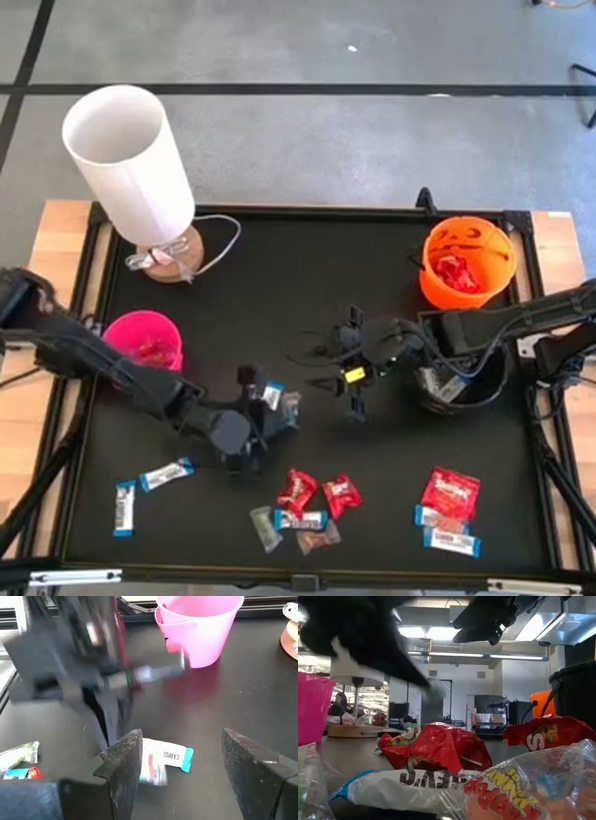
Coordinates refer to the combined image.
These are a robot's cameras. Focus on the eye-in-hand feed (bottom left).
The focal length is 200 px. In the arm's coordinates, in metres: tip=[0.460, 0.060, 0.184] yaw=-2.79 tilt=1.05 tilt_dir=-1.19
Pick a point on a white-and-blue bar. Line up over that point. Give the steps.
White-and-blue bar: at (172, 758)
Going straight down, the gripper lands at: (178, 814)
Error right in the picture ~ -0.006 m
Error up in the picture ~ 0.068 m
Picture right, in the arm's axes = (cos(yaw), sin(yaw)) = (cos(-2.79), sin(-2.79)) = (-0.939, -0.344)
Picture up, in the arm's axes = (-sin(yaw), cos(yaw)) = (0.344, -0.939)
Move = error right * picture right + error up * picture up = -0.006 * (-0.939, -0.344) + 0.068 * (0.344, -0.939) = (0.029, -0.062) m
Target = tip + move = (0.460, 0.060) + (0.029, -0.062) = (0.489, -0.002) m
Distance to move = sqrt(0.029**2 + (-0.062)**2) = 0.068 m
Lined up to begin with (within 0.02 m)? 0.068 >= 0.02, so no
